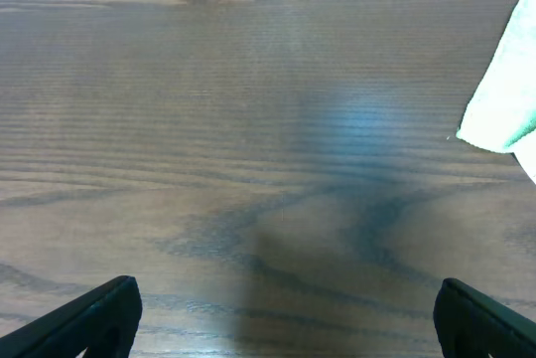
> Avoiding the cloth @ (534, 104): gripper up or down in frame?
Down
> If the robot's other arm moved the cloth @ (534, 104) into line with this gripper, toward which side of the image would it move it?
Left
